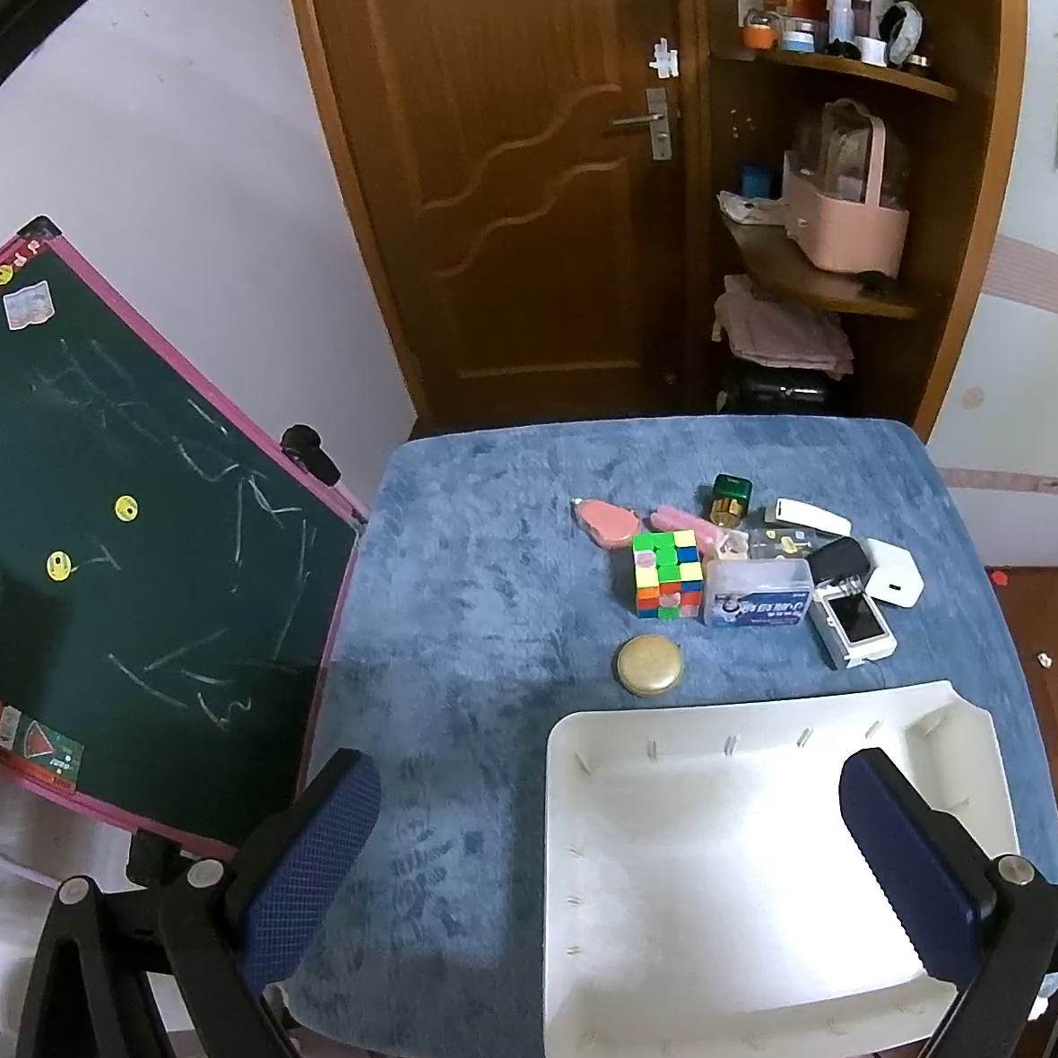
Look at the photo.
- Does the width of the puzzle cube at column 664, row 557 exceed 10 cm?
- No.
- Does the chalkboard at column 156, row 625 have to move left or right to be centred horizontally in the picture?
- Right.
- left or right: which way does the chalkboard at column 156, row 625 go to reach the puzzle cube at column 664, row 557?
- Right.
